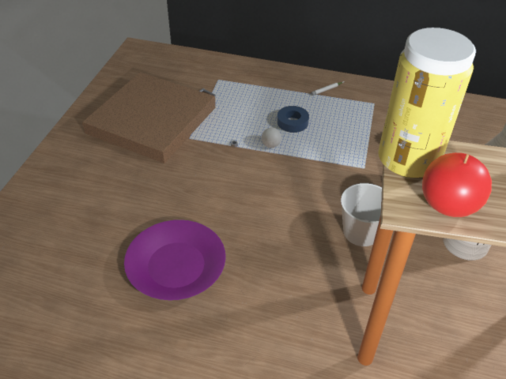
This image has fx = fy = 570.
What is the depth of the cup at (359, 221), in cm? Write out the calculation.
Actual span ~ 10.3 cm
Opposite edges: (359, 245), (361, 183)
Span in pixels = sqrt((361 - 359)**2 + (245 - 183)**2) = 62 px
Depth = focal length * actual span / span in pixels = 570 * 10.3 / 62 = 94.7 cm
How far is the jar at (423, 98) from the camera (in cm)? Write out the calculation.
Actual span ~ 16.0 cm
Opposite edges: (399, 173), (447, 29)
Span in pixels = sqrt((447 - 399)**2 + (173 - 29)**2) = 152 px
Depth = focal length * actual span / span in pixels = 570 * 16.0 / 152 = 60.0 cm
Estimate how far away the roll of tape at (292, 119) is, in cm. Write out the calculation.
Actual span ~ 6.3 cm
Opposite edges: (277, 119), (308, 119)
Span in pixels = 308 - 277 = 31 px
Depth = focal length * actual span / span in pixels = 570 * 6.3 / 31 = 115.8 cm
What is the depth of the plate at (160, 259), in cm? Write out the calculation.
Actual span ~ 15.9 cm
Opposite edges: (125, 259), (224, 259)
Span in pixels = 224 - 125 = 99 px
Depth = focal length * actual span / span in pixels = 570 * 15.9 / 99 = 91.5 cm
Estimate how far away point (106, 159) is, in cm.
110.4
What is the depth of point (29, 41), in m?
2.859
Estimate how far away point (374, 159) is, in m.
1.114
